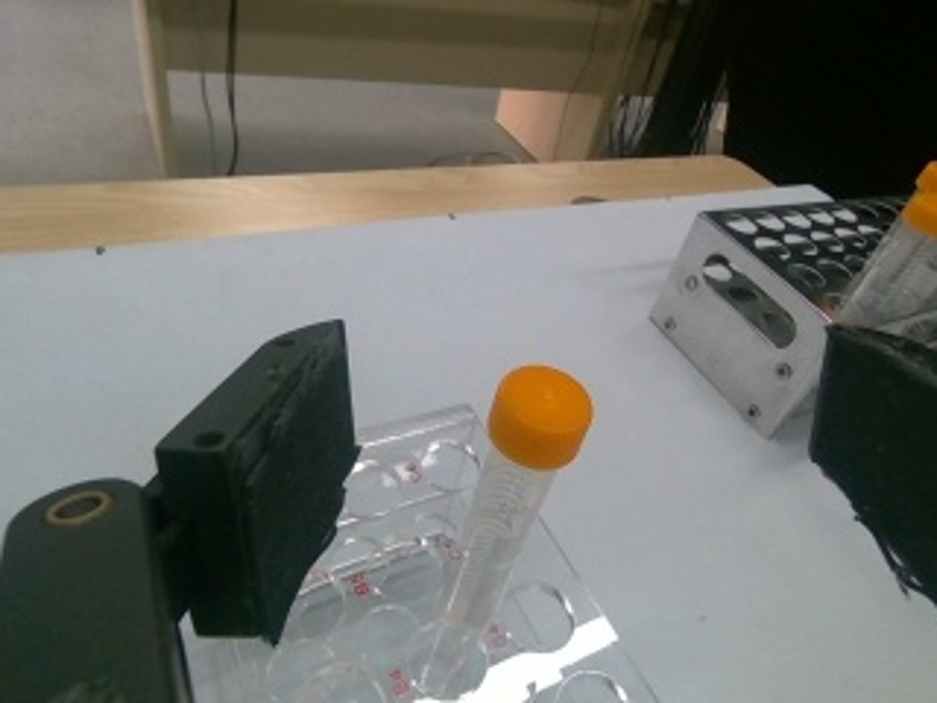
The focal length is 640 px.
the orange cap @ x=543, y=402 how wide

Roughly 2.0 cm.

